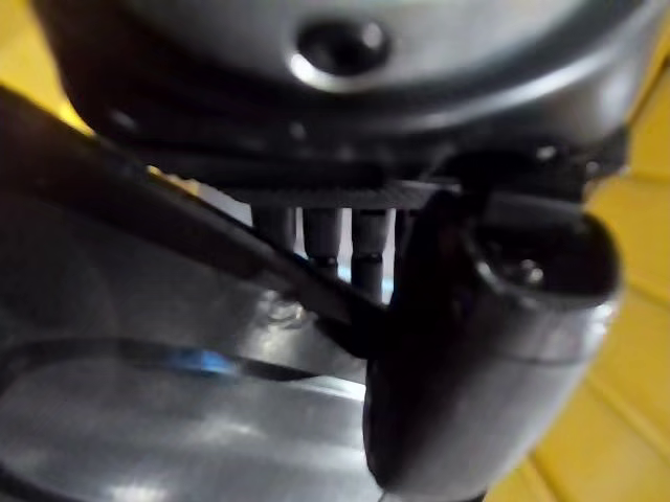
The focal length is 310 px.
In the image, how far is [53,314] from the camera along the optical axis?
6.1 centimetres

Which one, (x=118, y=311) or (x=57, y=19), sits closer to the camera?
(x=57, y=19)

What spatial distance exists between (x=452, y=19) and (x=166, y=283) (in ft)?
0.217

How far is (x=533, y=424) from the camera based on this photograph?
54 millimetres

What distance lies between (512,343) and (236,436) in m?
0.071

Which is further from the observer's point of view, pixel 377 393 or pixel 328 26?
pixel 377 393

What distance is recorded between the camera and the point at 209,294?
67 mm

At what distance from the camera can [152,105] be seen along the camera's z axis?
0.161 feet

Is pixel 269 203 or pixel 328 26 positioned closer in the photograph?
pixel 328 26

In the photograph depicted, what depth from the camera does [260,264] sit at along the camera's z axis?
6.7 cm

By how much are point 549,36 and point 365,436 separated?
0.270ft

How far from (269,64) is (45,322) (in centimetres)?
6.5

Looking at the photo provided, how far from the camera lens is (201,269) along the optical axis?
0.065 meters

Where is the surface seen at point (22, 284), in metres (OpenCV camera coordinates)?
(-0.061, 0.003, 0.057)

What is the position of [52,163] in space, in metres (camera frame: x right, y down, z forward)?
(-0.050, -0.018, 0.053)

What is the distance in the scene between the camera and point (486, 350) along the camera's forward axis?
0.157 ft

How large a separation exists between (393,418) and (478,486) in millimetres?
23

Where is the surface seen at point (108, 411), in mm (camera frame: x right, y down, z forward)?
(-56, 33, 72)

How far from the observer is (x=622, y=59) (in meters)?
0.043

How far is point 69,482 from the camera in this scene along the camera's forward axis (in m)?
0.076

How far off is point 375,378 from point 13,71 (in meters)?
0.173
